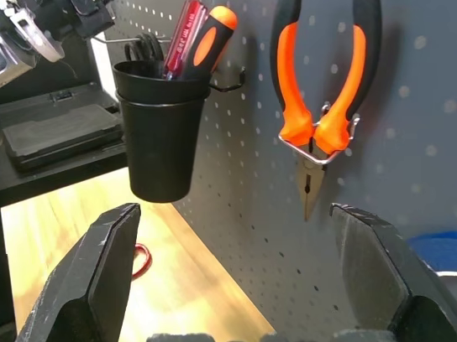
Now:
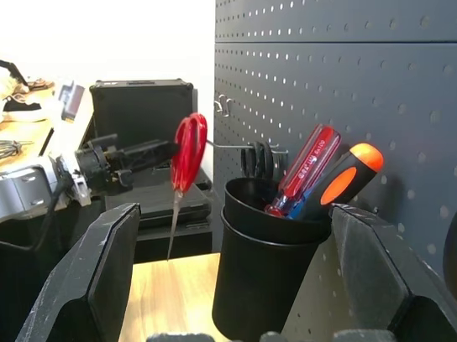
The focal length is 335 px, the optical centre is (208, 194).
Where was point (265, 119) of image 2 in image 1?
[148, 12]
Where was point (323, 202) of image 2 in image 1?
[195, 63]
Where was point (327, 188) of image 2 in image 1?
[196, 49]
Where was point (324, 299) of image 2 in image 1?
[224, 161]
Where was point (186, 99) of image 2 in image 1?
hidden
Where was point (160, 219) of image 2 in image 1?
[74, 147]
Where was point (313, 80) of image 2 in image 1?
out of view
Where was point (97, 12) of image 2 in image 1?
out of view
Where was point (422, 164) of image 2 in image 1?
[264, 17]
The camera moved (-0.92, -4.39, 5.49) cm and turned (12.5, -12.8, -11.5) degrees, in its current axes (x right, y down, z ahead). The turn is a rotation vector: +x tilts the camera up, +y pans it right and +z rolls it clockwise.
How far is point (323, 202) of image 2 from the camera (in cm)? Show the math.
Match in image 1: (195, 63)
Lens distortion: small
Without the rotation = (195, 63) rotated by (-12.5, 12.8, 11.5) degrees = (287, 147)
Disparity in y = 147 - 202 = -55 px
Pixels from centre = 147 - 194 = -47 px
Depth = (focal length × move down - pixels from centre × move ahead) / disparity = (335 × (-4.39) - (-47) × 5.49) / (-55) = (-1470.65 - (-258.03)) / (-55) = -1212.62 / (-55) = 22.0 cm
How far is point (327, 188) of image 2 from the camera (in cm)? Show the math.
Match in image 1: (196, 49)
Lens distortion: small
Without the rotation = (196, 49) rotated by (-12.5, 12.8, 11.5) degrees = (291, 135)
Disparity in y = 135 - 188 = -53 px
Pixels from centre = 135 - 194 = -59 px
Depth = (focal length × move down - pixels from centre × move ahead) / disparity = (335 × (-4.39) - (-59) × 5.49) / (-53) = (-1470.65 - (-323.91)) / (-53) = -1146.74 / (-53) = 21.6 cm
